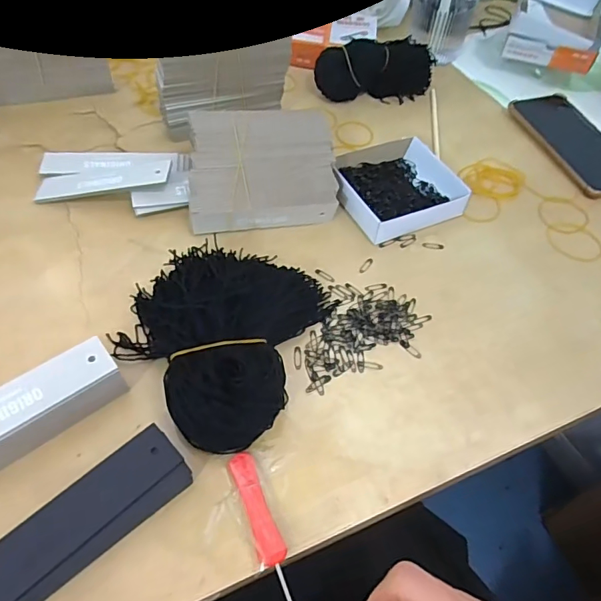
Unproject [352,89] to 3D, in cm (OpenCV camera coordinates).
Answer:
(6.3, -25.3, 56.7)

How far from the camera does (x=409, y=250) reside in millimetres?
430

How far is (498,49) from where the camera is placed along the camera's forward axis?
655 mm

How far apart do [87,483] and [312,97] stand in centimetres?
49.0

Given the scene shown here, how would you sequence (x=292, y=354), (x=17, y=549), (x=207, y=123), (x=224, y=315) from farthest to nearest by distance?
(x=207, y=123) > (x=292, y=354) > (x=224, y=315) > (x=17, y=549)

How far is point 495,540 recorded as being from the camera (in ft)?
3.24

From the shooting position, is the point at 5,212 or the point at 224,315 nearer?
the point at 224,315

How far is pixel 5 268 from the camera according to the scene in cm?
38.6

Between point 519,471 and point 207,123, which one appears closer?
point 207,123

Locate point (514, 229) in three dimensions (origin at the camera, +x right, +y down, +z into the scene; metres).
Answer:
(0.208, -0.069, 0.459)

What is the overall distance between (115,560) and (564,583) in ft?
3.40

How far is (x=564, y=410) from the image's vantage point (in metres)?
0.33

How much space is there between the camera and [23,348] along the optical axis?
13.44 inches

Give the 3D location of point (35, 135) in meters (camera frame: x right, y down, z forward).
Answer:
(-0.274, -0.170, 0.486)

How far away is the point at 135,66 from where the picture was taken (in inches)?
22.69

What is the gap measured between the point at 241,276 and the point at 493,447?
0.694 feet

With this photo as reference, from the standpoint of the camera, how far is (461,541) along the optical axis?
1.959ft

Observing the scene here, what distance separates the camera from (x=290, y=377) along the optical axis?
1.113 feet

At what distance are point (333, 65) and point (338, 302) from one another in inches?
12.96

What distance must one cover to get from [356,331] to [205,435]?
0.14 metres

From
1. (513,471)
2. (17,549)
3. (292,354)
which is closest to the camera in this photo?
(17,549)

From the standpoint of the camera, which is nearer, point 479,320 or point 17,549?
point 17,549

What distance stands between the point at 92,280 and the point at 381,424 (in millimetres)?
253
